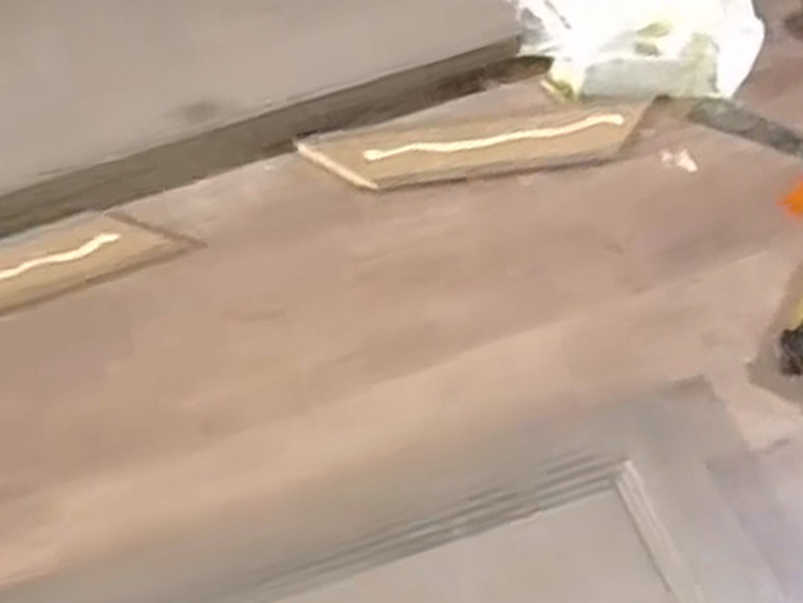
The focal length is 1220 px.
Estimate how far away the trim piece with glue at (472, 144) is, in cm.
75.7
